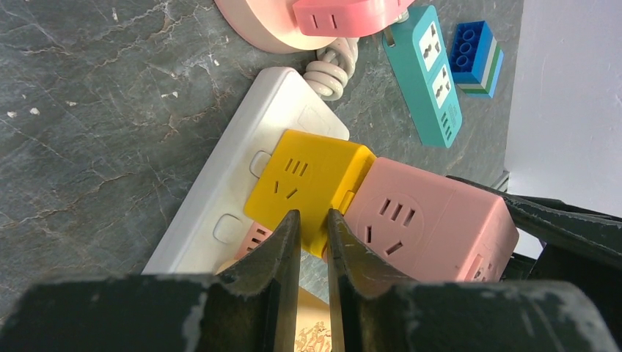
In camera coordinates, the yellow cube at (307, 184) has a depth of 16.4 centimeters.
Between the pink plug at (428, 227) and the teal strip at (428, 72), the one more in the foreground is the pink plug.
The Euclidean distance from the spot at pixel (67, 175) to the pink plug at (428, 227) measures 16.5 centimeters.
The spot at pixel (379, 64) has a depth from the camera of 29.7 centimeters.
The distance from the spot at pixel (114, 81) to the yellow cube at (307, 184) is 10.7 centimeters.
